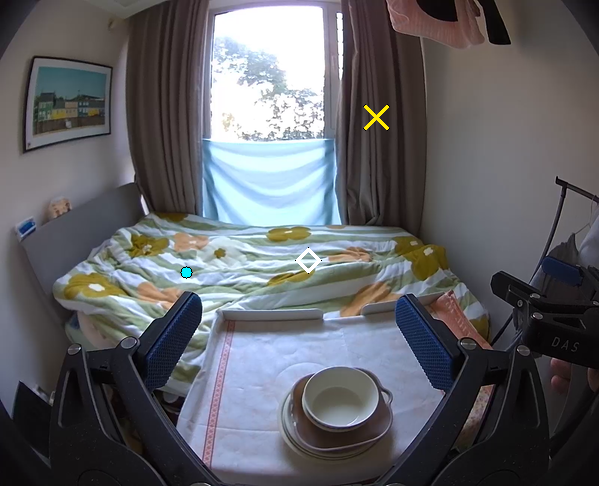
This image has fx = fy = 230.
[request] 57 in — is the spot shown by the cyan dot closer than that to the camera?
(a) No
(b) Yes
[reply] b
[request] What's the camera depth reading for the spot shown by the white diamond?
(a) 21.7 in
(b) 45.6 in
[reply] b
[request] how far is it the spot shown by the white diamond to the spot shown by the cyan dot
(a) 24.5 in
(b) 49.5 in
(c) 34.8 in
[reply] a
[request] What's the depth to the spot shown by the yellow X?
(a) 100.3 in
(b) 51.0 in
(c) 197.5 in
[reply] b
